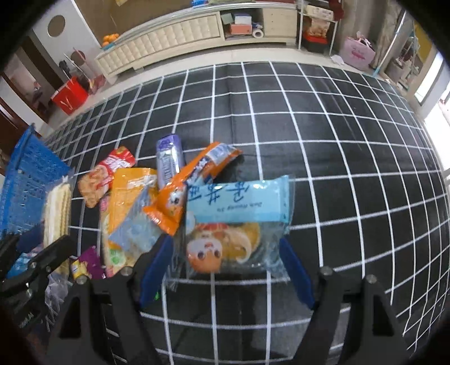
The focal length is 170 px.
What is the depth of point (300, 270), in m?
0.073
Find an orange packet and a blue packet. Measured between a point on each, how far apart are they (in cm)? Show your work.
Orange packet: at (164, 212), depth ~ 12.9 cm
Blue packet: at (236, 223), depth ~ 12.1 cm
Offset in the image plane ~ 5.6 cm
Depth offset = 12.9 - 12.1 = 0.8 cm
Distance = sqrt(offset in the image plane**2 + depth offset**2) = sqrt(5.6**2 + 0.8**2) = 5.7 cm
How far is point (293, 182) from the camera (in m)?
0.162
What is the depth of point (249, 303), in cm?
12.9
